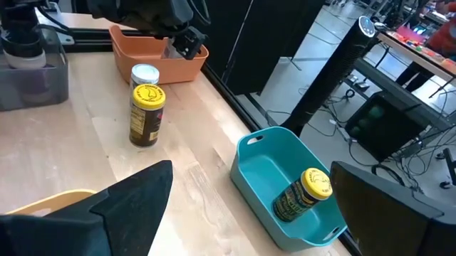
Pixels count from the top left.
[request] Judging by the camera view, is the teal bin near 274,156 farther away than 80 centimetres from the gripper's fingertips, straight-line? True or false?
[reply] False
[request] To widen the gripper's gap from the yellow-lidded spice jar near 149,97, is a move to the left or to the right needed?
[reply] Right
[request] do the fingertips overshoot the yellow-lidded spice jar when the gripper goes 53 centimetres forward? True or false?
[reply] True
